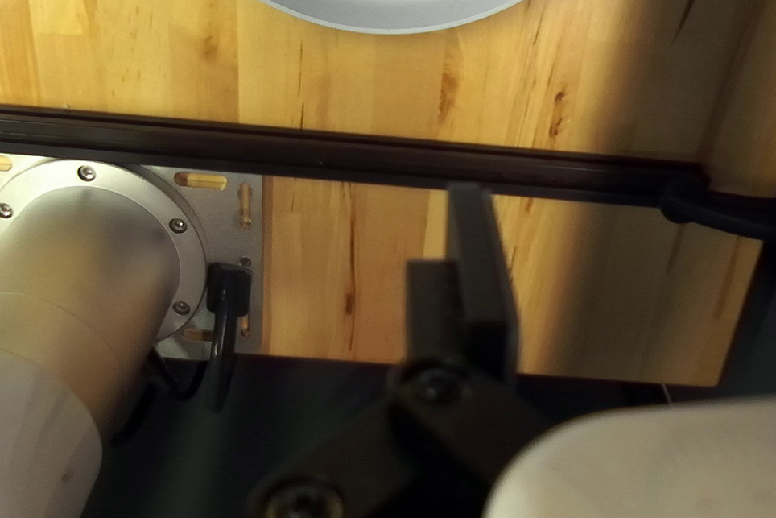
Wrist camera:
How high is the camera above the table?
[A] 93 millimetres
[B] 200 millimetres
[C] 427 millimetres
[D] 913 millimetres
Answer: C
